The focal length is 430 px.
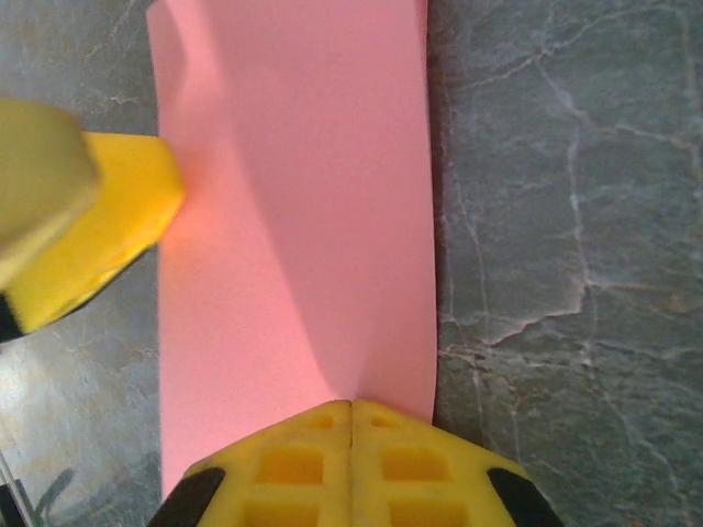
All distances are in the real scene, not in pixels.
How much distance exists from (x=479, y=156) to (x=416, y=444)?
0.162 ft

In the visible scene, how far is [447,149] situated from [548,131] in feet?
0.056

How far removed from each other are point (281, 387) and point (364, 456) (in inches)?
1.79

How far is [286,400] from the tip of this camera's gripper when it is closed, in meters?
0.023

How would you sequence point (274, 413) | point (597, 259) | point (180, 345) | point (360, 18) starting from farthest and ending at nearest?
point (180, 345)
point (274, 413)
point (360, 18)
point (597, 259)

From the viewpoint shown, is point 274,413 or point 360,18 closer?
point 360,18

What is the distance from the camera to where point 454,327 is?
78mm

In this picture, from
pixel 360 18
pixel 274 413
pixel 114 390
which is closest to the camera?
pixel 360 18

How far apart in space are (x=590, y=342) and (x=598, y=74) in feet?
0.127

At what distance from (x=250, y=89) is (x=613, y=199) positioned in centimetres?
8.5

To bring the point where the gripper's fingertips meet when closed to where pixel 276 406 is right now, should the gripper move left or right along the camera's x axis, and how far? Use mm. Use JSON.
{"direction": "left", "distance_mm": 21}

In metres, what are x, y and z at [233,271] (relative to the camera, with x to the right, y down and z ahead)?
(-0.034, 0.003, 0.119)

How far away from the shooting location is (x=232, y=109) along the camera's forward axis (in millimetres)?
112

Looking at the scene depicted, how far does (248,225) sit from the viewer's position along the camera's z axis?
112mm

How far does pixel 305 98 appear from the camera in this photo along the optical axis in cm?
9.5

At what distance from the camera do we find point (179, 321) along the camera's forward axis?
0.143 m

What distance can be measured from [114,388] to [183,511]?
16.2 cm

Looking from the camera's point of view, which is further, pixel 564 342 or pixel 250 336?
pixel 250 336

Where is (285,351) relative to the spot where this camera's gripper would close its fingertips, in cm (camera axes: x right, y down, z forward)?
(-1.8, -1.2, 1.3)

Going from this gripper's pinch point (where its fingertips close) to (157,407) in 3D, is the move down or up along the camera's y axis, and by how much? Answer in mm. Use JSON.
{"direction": "down", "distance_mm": 21}

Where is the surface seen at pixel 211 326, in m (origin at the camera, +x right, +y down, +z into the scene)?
(-0.043, 0.020, 0.129)

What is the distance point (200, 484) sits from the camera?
6.0cm

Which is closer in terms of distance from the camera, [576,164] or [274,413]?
[576,164]

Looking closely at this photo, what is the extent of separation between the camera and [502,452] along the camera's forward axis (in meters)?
0.074

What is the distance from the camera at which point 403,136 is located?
80mm

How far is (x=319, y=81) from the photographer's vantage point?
9.1 cm

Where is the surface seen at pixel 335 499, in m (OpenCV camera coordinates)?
(-0.003, 0.032, 0.057)
